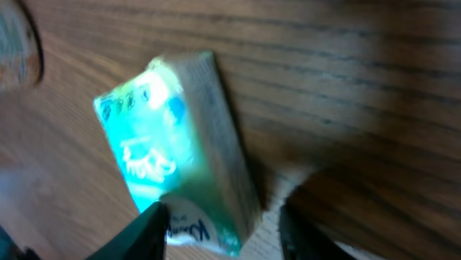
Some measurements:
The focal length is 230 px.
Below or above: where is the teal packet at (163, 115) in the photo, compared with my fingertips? Above
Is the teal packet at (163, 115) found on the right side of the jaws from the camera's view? No
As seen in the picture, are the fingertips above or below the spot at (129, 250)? Above
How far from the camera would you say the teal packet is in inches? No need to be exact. About 3 inches
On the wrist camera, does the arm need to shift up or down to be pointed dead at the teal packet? Up
